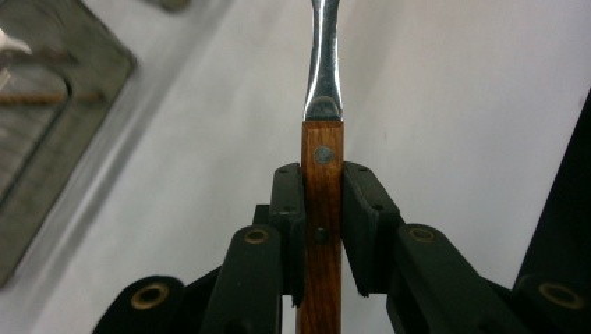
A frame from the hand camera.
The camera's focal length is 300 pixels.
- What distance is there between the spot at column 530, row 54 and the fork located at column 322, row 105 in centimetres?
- About 16.5 cm
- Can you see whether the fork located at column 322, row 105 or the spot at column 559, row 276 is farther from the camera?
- The spot at column 559, row 276
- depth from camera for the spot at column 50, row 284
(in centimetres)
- About 15.9 cm
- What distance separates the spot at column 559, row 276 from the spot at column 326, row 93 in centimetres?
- About 16.7 cm
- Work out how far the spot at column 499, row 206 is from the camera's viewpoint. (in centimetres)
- About 16.3 cm
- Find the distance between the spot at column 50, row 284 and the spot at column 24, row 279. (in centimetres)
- About 1.5 cm
